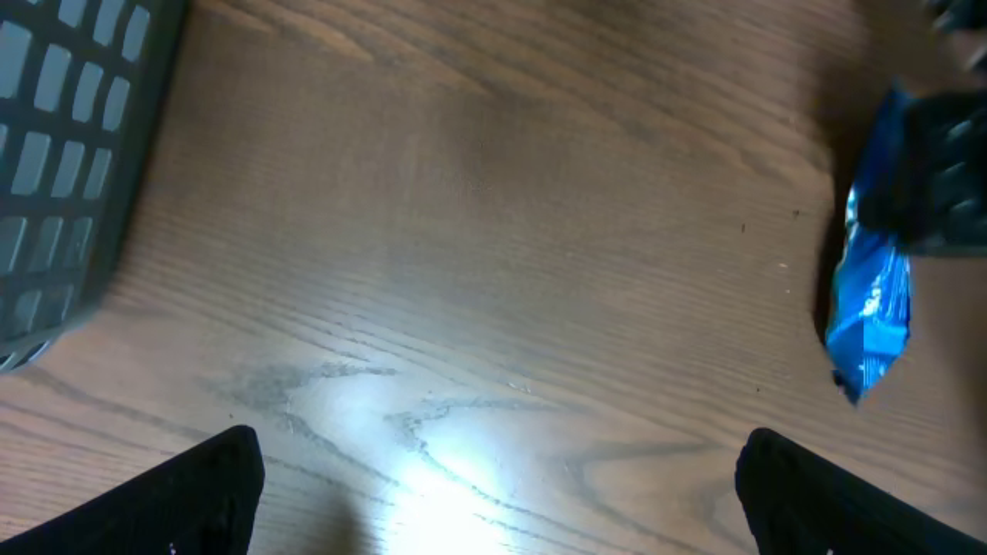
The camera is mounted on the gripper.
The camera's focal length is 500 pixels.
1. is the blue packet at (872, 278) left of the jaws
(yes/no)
no
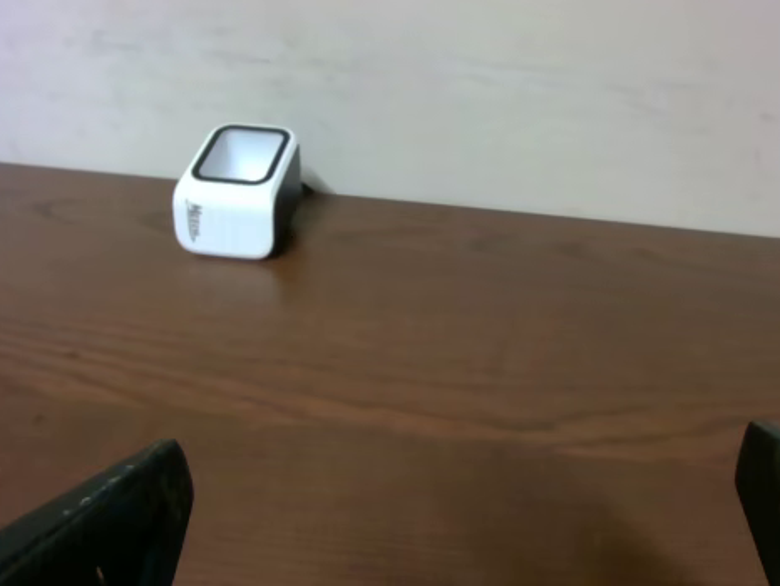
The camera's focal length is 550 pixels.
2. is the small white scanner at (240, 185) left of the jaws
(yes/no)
yes
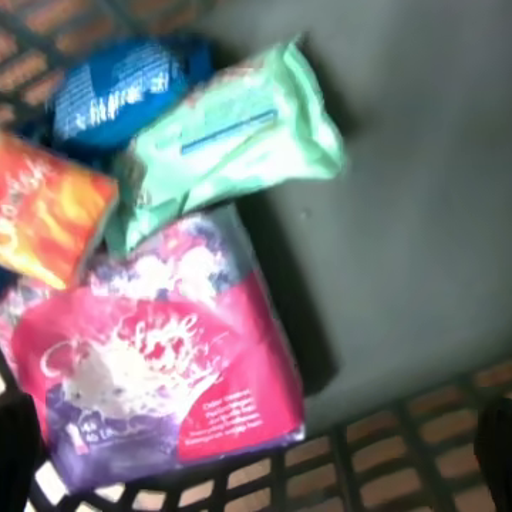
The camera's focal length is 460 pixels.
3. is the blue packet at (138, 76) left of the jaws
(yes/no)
yes
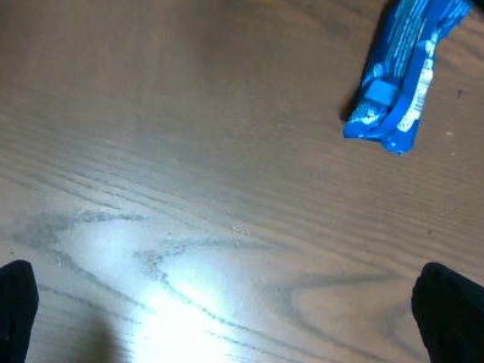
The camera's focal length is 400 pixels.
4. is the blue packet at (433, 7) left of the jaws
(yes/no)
no
